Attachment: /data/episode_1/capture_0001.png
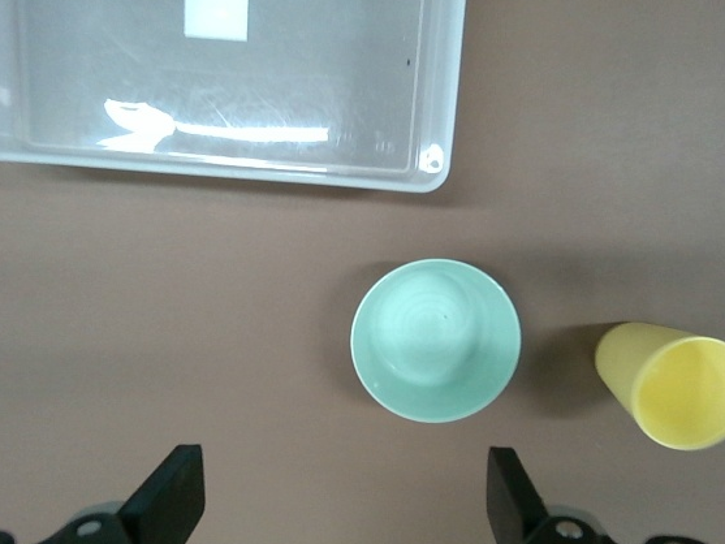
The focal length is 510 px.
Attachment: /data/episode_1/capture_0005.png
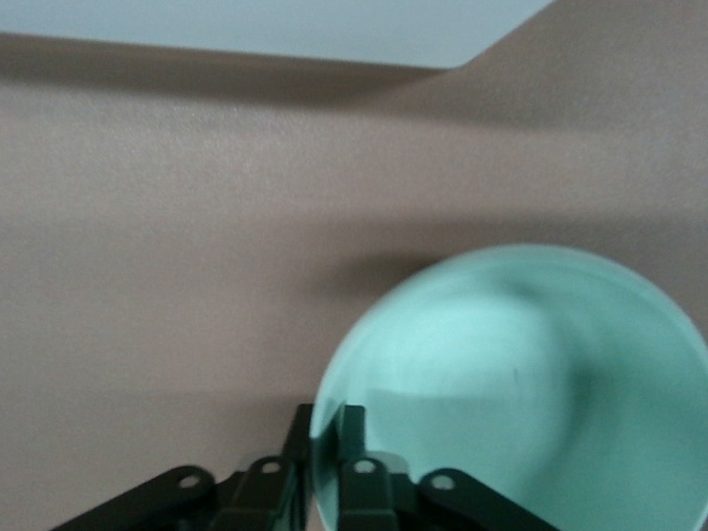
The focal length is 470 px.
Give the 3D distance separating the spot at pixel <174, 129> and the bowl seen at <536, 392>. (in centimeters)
16.8cm
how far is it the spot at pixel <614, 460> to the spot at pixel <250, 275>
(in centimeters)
14.8cm
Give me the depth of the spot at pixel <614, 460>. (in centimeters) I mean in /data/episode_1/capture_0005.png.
16.4cm
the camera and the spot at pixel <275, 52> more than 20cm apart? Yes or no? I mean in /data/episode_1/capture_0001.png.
Yes
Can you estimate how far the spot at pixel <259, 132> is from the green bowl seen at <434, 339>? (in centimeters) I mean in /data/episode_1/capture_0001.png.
20.6cm
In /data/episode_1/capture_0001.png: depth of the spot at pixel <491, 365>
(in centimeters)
37.4cm
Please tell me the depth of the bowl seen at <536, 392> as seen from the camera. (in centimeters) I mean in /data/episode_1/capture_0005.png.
18.3cm
